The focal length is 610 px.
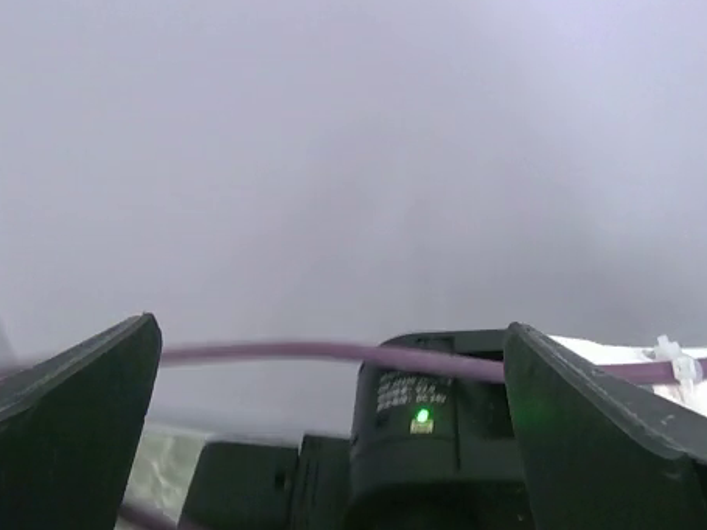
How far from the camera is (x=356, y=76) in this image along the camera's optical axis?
1.541 feet

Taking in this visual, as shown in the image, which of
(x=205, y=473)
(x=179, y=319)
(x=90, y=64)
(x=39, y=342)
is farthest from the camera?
(x=39, y=342)

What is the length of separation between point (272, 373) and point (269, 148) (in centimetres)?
27.9

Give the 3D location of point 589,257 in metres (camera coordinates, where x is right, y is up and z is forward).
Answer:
(0.204, 0.007, 0.524)

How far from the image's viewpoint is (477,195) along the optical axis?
50.9cm

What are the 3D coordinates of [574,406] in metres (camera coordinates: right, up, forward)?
(0.037, -0.024, 0.101)

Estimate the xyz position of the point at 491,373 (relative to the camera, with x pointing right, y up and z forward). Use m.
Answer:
(0.048, -0.038, 0.210)

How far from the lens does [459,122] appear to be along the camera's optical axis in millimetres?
476

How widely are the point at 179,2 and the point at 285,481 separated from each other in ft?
1.22

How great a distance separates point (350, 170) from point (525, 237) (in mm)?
161

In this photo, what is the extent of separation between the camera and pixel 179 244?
0.60 metres

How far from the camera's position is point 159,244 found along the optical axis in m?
0.60

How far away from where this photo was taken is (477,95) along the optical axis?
461mm

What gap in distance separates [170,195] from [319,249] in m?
0.15

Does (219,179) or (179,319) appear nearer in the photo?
(219,179)

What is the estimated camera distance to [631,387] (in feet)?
0.33

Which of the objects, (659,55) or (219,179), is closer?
(659,55)

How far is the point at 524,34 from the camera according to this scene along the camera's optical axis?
0.43m

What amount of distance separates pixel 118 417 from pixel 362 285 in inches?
18.34

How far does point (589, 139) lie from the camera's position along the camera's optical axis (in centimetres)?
46.6

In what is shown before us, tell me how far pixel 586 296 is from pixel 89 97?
0.47 m

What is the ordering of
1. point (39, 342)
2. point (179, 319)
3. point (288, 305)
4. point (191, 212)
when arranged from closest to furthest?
1. point (191, 212)
2. point (288, 305)
3. point (179, 319)
4. point (39, 342)
